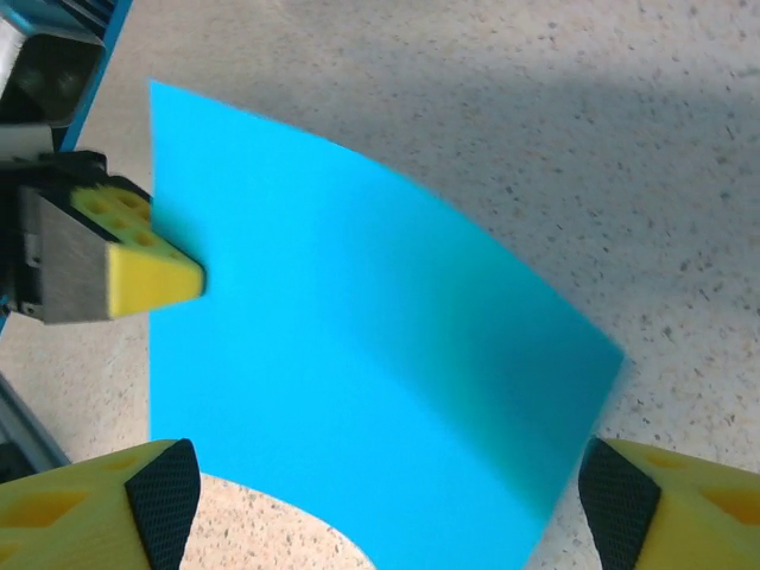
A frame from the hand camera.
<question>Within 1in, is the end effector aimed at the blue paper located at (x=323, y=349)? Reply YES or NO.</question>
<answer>NO</answer>
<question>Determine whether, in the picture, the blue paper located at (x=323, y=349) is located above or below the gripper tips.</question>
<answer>above</answer>
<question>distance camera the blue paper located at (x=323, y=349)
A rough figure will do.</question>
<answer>approx. 8in</answer>
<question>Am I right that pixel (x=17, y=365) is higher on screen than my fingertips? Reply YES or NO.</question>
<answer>YES</answer>
